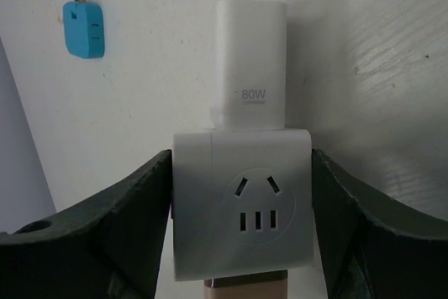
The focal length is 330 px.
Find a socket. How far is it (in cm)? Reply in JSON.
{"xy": [243, 204], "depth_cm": 12.9}
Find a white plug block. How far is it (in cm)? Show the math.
Position in the image: (250, 65)
Opposite edges: (247, 129), (250, 0)
Size in pixels = sqrt((250 - 247)^2 + (129 - 0)^2) = 129 px
Actual size ≈ 5.5 cm
Distance from the camera = focal length * actual size / size in pixels = 330 * 5.5 / 129 = 14.1 cm
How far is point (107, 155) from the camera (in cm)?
37.3
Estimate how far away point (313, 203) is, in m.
0.137
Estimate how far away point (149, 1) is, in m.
0.266
